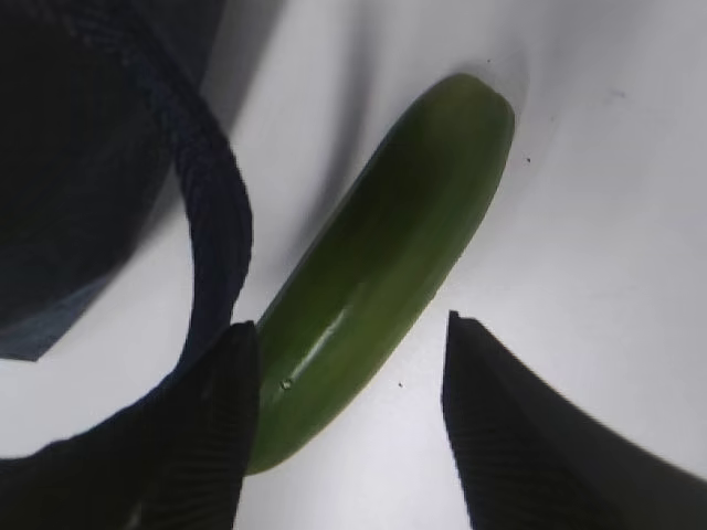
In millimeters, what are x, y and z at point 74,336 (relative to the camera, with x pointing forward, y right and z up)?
(264, -136, -44)

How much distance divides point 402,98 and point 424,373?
0.364ft

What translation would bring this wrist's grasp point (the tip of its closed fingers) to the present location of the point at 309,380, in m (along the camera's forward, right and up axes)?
(0.058, -0.014, -0.019)

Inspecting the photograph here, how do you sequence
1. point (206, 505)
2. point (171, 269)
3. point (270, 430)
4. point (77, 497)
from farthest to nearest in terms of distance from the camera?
point (171, 269)
point (270, 430)
point (206, 505)
point (77, 497)

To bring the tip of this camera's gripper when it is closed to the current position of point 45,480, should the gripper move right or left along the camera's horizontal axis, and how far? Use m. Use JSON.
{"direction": "left", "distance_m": 0.035}

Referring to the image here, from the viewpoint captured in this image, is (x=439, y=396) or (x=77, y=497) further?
(x=439, y=396)

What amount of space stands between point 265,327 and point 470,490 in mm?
102

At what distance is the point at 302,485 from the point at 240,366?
0.159 meters

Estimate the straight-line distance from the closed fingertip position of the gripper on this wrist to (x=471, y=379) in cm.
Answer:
3.1

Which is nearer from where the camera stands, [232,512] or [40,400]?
[232,512]

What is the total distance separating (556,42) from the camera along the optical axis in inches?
7.90

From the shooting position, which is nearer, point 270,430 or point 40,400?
point 270,430

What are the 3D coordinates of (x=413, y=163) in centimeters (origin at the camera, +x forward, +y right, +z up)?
(17.2, 1.8, 2.6)

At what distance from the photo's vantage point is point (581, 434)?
0.076 m

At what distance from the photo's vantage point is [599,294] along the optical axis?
8.00 inches

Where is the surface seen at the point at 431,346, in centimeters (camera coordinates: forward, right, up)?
(22.0, 3.1, -4.1)

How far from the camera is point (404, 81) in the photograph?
214 mm

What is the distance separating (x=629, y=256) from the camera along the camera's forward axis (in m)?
0.200

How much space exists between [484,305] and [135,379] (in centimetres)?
16.5

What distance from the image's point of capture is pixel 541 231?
0.678 ft

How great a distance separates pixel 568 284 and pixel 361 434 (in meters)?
0.104

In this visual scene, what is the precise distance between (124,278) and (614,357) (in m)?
0.213

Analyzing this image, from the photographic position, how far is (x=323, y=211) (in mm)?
227

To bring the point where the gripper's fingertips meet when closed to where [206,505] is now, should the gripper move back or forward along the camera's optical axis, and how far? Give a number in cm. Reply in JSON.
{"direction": "back", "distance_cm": 3.9}

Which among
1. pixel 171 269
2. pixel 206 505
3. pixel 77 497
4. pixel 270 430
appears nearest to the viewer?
pixel 77 497

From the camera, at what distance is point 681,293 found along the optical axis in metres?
0.197

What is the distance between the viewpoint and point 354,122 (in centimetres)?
22.1
